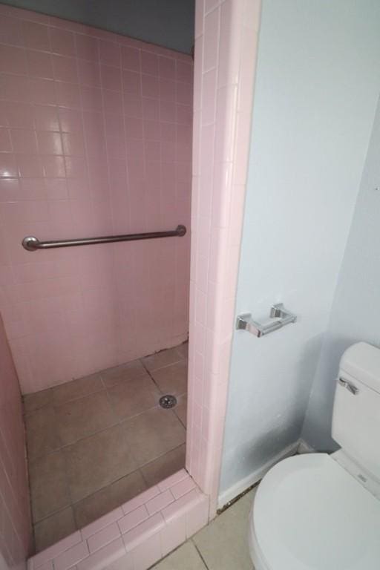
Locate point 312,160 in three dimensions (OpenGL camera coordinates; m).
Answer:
(0.32, 0.33, -0.73)

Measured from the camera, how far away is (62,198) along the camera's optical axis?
1371 millimetres

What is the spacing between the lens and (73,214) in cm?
142

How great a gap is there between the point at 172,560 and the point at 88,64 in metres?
2.05

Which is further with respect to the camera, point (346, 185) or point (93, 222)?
point (93, 222)

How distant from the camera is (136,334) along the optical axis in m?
1.89

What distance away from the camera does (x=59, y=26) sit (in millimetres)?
1151

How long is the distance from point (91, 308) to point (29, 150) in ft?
2.83

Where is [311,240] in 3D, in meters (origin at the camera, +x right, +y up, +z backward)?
(0.38, 0.14, -0.86)

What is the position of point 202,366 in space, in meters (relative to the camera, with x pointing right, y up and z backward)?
(0.04, -0.24, -0.83)

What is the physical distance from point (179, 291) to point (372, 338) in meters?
1.25

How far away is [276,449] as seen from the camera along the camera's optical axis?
1.26 meters

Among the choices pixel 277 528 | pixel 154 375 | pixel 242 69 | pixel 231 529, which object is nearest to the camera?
pixel 242 69

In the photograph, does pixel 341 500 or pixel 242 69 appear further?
pixel 341 500

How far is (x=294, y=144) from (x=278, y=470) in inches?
38.1

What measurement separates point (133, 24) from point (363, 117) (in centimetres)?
119

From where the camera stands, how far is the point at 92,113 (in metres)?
1.31

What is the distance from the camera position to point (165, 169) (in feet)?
5.29

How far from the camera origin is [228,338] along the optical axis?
0.77 metres

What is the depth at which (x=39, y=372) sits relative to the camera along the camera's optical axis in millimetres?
1616

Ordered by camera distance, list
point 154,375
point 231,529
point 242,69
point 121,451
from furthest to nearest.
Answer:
1. point 154,375
2. point 121,451
3. point 231,529
4. point 242,69

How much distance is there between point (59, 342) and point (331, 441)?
1482 millimetres
